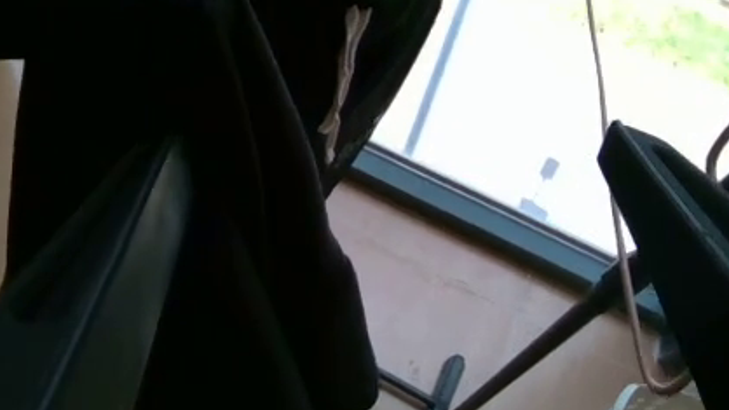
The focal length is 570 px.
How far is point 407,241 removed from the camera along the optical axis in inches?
51.84

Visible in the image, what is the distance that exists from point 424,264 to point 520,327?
0.25 meters

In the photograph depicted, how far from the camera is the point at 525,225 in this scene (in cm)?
132.4

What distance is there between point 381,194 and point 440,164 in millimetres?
158

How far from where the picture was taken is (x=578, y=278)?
1282mm

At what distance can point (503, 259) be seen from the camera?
1.33m

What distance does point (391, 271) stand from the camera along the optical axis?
128.2 centimetres

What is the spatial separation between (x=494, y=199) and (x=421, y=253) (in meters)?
0.22

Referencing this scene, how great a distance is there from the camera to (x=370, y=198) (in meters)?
1.35

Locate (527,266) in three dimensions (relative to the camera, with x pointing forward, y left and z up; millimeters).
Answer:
(1332, -377, -139)

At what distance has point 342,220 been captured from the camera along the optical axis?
4.336ft

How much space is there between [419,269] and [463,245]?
125 mm

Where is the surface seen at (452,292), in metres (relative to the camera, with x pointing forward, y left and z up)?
(1.279, -0.195, -0.191)

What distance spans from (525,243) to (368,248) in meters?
0.35

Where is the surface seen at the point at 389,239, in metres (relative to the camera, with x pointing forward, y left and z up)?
(1.313, -0.058, -0.078)

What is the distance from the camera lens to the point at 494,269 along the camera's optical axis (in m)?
1.32

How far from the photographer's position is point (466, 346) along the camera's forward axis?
4.044 feet
